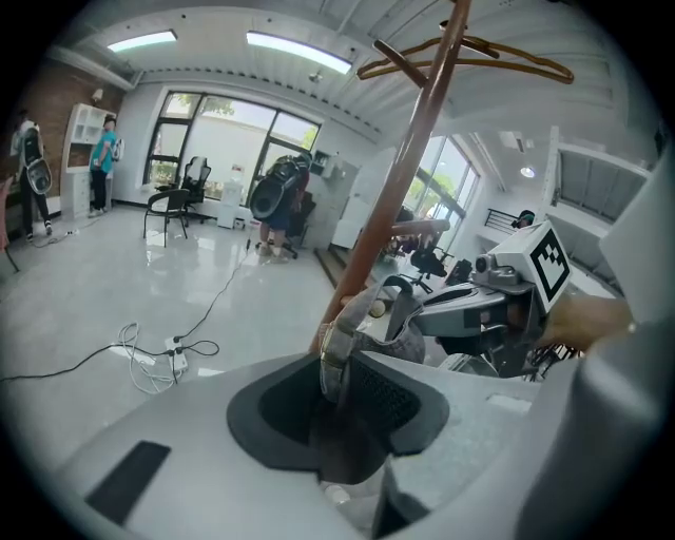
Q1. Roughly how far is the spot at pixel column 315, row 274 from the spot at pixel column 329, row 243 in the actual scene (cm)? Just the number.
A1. 118

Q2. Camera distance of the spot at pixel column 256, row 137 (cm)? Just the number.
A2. 240

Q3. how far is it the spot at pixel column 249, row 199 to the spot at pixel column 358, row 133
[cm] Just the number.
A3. 265

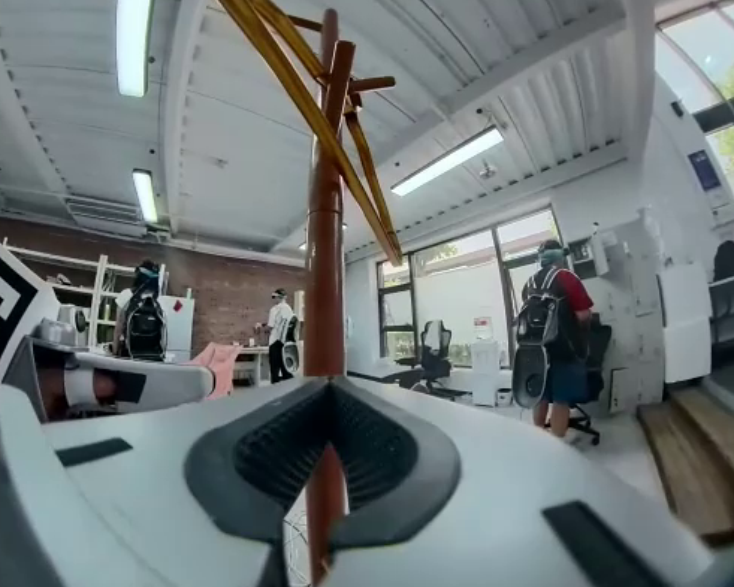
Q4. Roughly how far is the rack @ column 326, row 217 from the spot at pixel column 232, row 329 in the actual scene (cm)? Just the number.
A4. 459

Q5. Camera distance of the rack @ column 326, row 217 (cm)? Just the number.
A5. 18

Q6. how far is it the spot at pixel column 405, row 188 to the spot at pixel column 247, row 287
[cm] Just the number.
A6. 358

